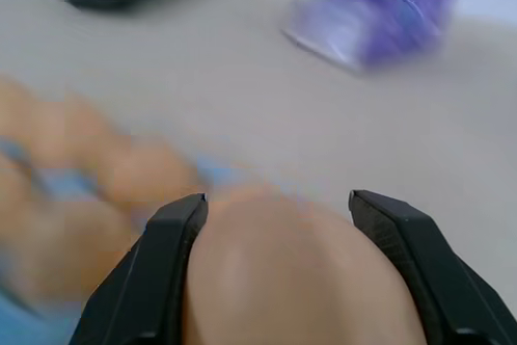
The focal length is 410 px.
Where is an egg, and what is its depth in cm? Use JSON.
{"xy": [303, 338], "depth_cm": 5.9}
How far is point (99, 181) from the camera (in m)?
0.188
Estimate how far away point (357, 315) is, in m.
0.061
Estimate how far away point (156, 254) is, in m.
0.068
